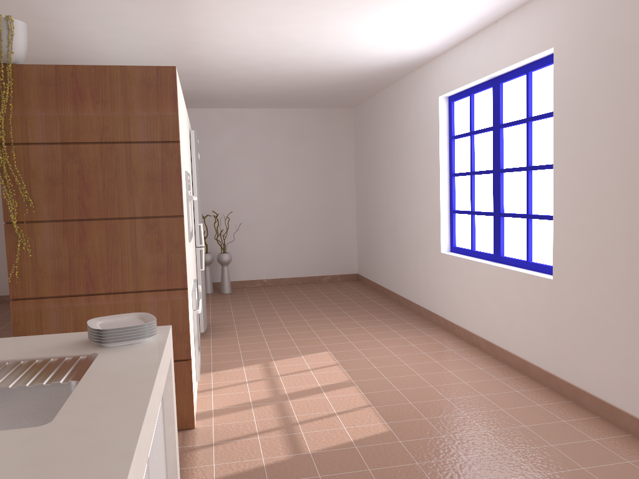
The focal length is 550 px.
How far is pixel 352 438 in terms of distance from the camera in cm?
293

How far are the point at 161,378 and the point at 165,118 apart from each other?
1700 mm

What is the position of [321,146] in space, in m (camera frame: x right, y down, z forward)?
(0.03, -1.32, 7.91)

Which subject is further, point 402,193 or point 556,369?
point 402,193

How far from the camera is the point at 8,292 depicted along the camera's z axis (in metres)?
7.23

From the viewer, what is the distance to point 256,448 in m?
2.85

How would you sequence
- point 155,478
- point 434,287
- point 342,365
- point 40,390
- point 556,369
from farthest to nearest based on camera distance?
1. point 434,287
2. point 342,365
3. point 556,369
4. point 155,478
5. point 40,390

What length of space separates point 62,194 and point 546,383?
10.3 feet

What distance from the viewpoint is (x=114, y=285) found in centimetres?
297

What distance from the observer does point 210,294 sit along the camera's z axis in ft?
24.3

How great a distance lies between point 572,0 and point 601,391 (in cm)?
224

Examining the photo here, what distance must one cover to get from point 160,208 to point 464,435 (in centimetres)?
203

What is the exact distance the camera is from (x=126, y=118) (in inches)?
115

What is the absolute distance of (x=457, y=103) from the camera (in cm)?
509

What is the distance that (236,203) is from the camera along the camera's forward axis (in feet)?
25.3

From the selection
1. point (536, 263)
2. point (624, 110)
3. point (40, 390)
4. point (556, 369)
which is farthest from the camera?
point (536, 263)

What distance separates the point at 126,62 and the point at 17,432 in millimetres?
4282

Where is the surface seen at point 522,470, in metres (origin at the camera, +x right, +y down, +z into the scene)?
(0.93, 1.06, 2.54)

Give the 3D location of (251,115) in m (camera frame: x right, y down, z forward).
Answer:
(-0.94, -1.72, 7.68)

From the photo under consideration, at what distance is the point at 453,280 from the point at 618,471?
2531 mm

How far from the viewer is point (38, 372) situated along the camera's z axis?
165cm

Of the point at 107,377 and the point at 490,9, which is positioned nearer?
the point at 107,377

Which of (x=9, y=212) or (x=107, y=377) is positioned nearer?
(x=107, y=377)
